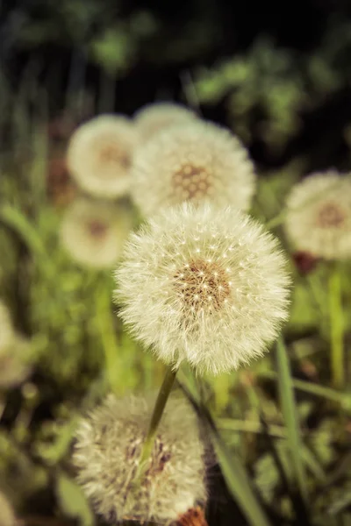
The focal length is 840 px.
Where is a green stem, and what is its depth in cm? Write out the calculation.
Location: (336, 329)
Edge pixels: (335, 266), (338, 387)
Span in the image = sqrt((338 - 335)^2 + (387 - 266)^2) = 121 px
Real span ≈ 5.2 cm
Distance from the camera = focal length * real span / span in the image = 840 * 5.2 / 121 = 36.1 cm
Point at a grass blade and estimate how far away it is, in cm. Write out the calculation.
Location: (290, 418)
Edge pixels: (278, 339), (304, 502)
Span in the image = sqrt((304 - 278)^2 + (502 - 339)^2) = 165 px
Real span ≈ 5.3 cm
Distance from the camera = focal length * real span / span in the image = 840 * 5.3 / 165 = 27.0 cm
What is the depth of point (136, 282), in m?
0.238
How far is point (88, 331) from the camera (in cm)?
43.5
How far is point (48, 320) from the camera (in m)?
0.458
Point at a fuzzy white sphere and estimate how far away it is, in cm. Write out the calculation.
Location: (203, 287)
Edge pixels: (124, 252), (282, 321)
Span in the image = sqrt((282 - 124)^2 + (321 - 252)^2) = 172 px
Real span ≈ 4.8 cm
Distance from the camera = focal length * real span / span in the image = 840 * 4.8 / 172 = 23.4 cm
